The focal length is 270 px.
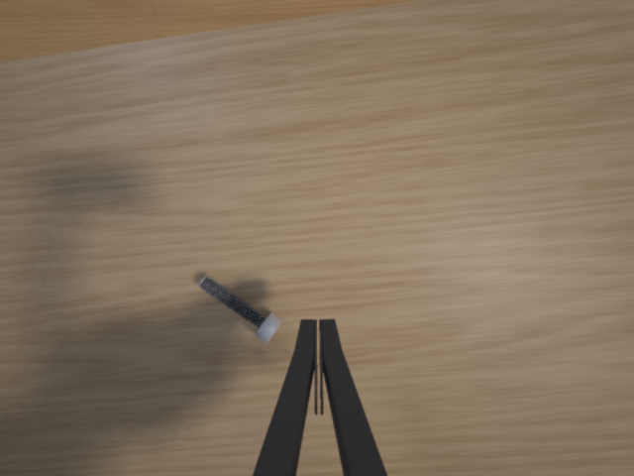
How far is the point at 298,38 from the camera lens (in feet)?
0.608

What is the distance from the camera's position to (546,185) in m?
0.179

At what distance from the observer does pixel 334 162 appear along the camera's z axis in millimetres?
185

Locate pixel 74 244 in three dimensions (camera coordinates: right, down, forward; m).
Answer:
(-0.178, 0.005, 0.195)

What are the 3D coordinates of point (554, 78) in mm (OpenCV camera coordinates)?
(159, -106, 178)

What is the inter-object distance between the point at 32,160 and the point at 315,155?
20.9 cm

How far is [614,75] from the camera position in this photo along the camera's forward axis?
17.6cm

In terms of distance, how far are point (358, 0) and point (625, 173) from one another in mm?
214

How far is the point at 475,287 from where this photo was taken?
182 mm

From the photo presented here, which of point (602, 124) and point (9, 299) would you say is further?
point (9, 299)

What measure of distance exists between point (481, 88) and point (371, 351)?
194 mm

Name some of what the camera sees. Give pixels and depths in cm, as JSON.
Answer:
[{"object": "bolt", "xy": [243, 309], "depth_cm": 17.6}]

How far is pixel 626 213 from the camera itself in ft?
0.579

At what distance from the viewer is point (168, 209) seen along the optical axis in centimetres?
19.1

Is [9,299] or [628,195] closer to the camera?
[628,195]

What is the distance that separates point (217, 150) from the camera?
0.189 meters

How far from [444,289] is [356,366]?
0.081 m
